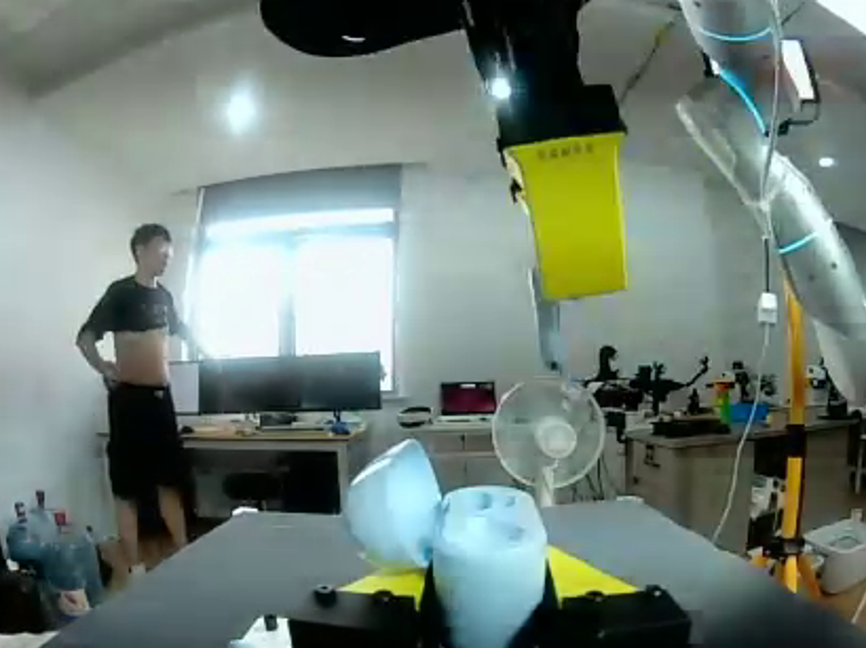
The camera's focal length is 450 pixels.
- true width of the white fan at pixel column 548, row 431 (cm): 32.0
